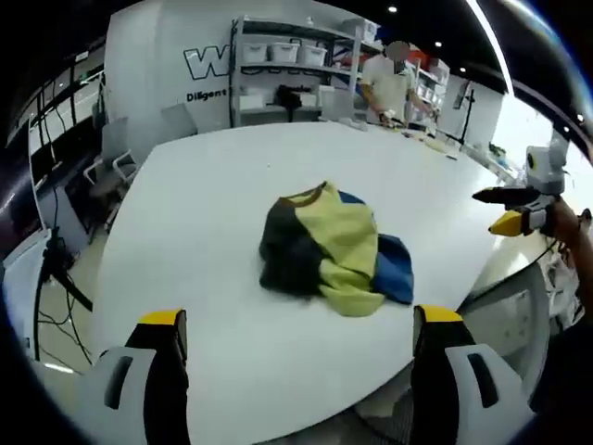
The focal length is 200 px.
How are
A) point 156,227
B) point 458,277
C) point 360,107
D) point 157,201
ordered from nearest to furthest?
point 458,277 → point 156,227 → point 157,201 → point 360,107

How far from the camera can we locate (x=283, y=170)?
570mm

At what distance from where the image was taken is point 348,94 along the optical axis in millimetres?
2175

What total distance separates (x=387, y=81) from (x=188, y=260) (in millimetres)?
1704

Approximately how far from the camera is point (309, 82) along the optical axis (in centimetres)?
244.2

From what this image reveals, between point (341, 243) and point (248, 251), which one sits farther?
point (248, 251)

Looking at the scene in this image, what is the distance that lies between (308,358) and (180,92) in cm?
279.5

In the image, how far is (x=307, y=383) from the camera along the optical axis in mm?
175

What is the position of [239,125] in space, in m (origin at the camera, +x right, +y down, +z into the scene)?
(-0.676, -1.061, 1.895)

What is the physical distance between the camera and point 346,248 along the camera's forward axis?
0.919 ft

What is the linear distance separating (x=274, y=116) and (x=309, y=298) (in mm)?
2382

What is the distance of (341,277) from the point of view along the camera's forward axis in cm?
26.1

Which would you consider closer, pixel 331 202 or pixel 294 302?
pixel 294 302

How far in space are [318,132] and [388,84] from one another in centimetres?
88.4

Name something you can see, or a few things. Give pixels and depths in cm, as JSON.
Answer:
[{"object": "round white table", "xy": [222, 176], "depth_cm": 52.5}, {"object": "person", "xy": [389, 83], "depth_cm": 115.4}]

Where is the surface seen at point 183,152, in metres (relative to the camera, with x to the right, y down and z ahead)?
(-0.498, -0.297, 0.689)

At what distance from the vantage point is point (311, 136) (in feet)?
2.870

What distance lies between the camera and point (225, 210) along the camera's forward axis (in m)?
0.406
